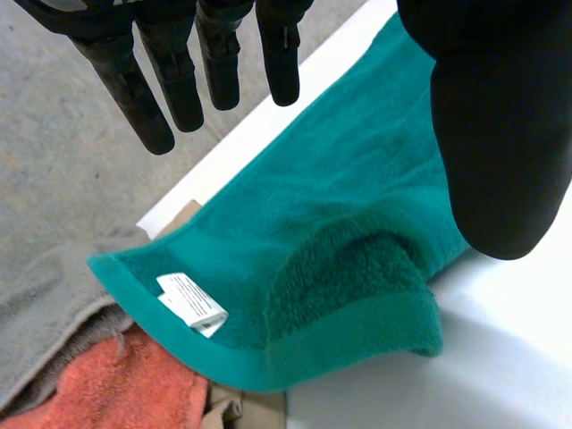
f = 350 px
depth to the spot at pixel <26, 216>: 48cm
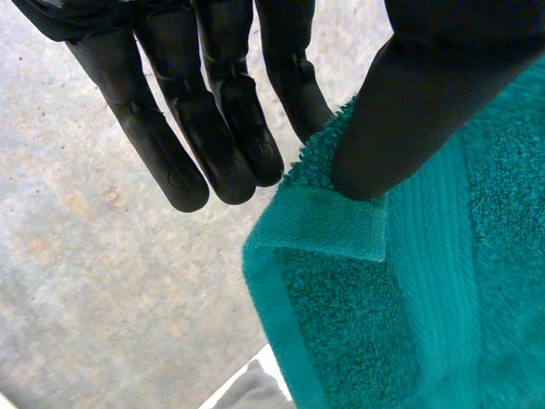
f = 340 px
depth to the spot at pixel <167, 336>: 54cm
